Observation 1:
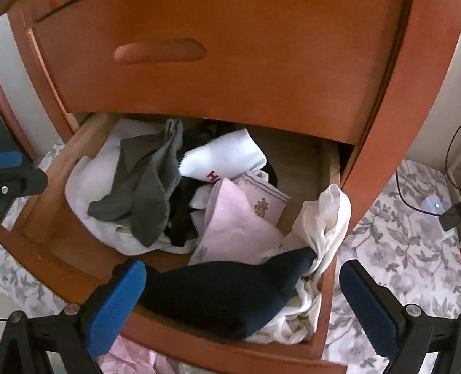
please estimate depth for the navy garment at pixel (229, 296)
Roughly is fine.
Depth: 14 centimetres.
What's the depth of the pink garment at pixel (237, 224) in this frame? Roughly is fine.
About 21 centimetres.
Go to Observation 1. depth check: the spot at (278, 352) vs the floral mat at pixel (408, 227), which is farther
The floral mat at pixel (408, 227), by depth.
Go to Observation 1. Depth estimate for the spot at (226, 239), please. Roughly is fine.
21 centimetres from the camera.
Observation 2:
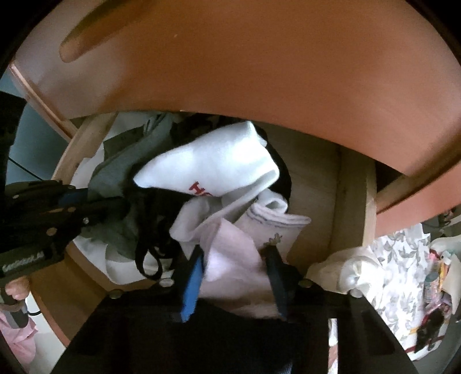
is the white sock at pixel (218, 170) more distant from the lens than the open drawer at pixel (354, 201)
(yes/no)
No.
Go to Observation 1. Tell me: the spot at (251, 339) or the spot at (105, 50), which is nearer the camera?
It looks like the spot at (251, 339) is nearer.
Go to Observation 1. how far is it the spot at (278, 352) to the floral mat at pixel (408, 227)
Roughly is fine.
I get 47 centimetres.
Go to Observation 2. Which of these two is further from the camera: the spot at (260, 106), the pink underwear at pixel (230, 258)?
The farther one is the pink underwear at pixel (230, 258).
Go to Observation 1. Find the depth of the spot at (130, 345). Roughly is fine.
The depth is 30 centimetres.
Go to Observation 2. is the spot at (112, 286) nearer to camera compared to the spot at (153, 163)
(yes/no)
No.
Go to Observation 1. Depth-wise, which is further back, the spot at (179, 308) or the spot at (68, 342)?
The spot at (179, 308) lies farther out.
